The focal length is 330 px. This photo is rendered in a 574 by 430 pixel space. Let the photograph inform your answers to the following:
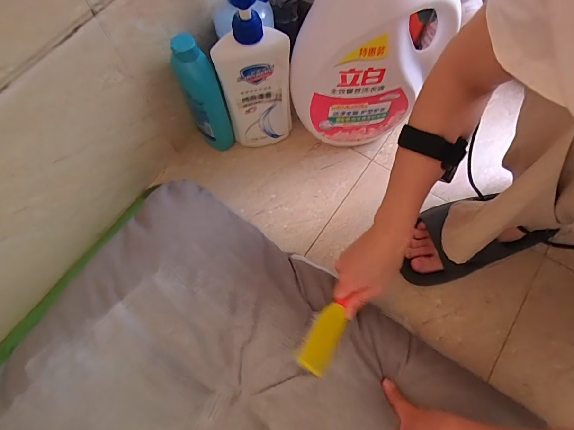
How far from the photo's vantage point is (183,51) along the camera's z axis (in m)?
0.41

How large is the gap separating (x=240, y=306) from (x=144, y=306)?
115 millimetres

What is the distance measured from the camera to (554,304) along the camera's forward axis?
478 millimetres

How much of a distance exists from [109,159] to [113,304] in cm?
20.1

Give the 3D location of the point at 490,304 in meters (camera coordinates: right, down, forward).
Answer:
(0.294, 0.130, 0.481)

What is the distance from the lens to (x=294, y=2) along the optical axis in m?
0.48

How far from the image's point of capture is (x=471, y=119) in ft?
1.12

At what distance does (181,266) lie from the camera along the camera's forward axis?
407 mm

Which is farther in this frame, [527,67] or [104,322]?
[104,322]

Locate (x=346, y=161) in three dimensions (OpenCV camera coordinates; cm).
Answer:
(10.3, -9.3, 57.8)

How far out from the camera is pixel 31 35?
1.021 feet

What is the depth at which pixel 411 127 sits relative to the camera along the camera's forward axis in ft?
1.20

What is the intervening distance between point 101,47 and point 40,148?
13.3 centimetres

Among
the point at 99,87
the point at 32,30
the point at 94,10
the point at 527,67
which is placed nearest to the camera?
the point at 527,67

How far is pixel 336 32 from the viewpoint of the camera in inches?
15.43

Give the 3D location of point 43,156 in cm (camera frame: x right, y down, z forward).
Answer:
(-28.1, -6.7, 38.3)

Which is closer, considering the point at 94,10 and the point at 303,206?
the point at 94,10

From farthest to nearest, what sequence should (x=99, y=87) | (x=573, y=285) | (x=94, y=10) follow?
(x=573, y=285) → (x=99, y=87) → (x=94, y=10)

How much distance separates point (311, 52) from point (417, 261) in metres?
0.32

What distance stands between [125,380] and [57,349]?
3.51 inches

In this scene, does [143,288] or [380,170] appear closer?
[143,288]

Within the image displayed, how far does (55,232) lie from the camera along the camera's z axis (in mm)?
459

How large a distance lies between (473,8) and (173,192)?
560mm
